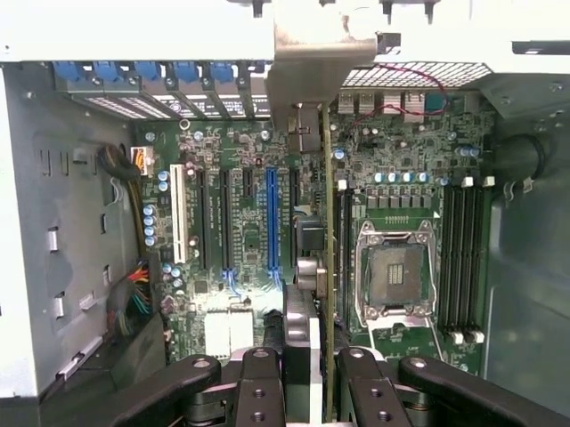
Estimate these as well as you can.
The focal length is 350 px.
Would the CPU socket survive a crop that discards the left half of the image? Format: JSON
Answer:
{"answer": "yes"}
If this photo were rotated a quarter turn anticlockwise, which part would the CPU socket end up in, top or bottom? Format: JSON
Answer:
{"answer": "top"}
